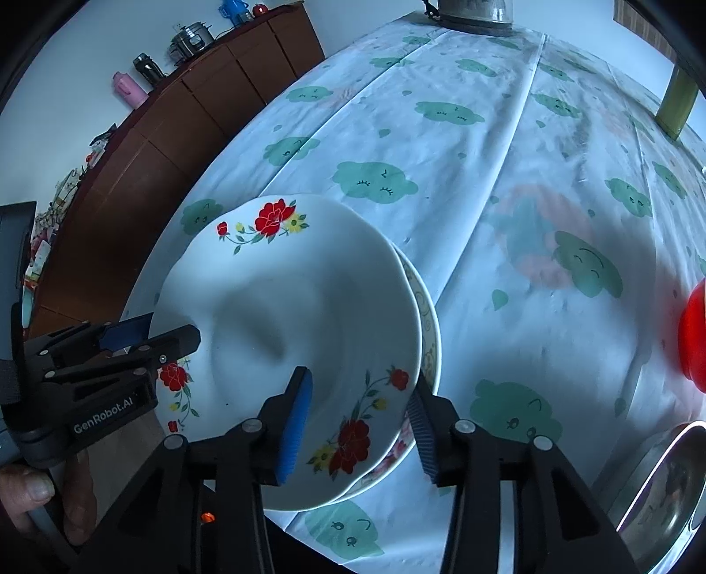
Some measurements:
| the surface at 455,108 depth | 0.209 m |
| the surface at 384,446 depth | 0.096 m |
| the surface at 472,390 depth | 0.141 m |
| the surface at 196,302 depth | 0.160 m |
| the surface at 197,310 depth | 0.160 m |
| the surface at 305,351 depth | 0.147 m |
